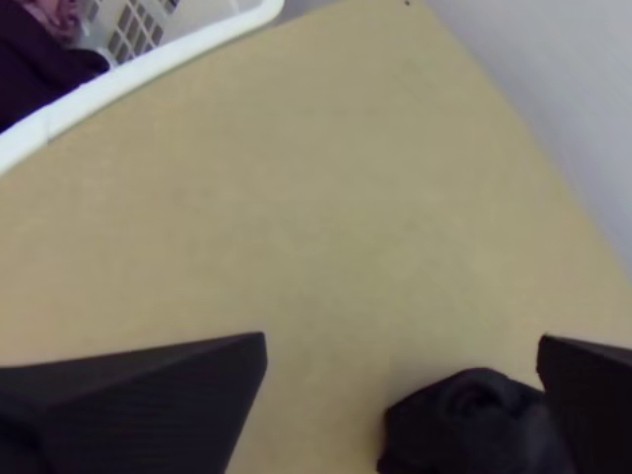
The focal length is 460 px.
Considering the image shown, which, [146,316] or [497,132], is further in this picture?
[497,132]

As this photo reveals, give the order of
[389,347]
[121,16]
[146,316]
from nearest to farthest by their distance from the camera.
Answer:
[146,316] < [389,347] < [121,16]

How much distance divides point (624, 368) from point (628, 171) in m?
0.476

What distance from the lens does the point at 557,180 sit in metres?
0.410

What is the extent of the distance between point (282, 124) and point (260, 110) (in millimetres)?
16

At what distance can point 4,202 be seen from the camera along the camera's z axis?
0.626ft

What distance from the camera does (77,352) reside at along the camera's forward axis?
0.187 m

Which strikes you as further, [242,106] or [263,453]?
[242,106]

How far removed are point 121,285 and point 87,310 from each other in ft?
0.069

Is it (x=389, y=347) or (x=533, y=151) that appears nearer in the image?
(x=389, y=347)

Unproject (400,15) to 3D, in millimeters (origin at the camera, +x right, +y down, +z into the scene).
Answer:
(70, -200, 379)

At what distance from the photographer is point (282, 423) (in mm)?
219

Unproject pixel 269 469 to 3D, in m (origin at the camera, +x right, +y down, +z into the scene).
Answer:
(-0.027, 0.113, 0.207)

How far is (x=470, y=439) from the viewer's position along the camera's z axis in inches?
7.32

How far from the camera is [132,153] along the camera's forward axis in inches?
9.08

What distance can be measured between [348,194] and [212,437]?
0.216 meters

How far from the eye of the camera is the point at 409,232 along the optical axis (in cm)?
29.8

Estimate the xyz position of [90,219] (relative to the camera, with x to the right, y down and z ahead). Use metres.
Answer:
(-0.112, -0.008, 0.210)

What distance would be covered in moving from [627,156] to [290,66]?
37.7 centimetres

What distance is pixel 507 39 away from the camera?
1.413 ft

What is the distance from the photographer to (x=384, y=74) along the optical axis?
33.9cm

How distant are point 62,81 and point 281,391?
1.134ft

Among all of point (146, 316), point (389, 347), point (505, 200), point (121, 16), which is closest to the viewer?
point (146, 316)
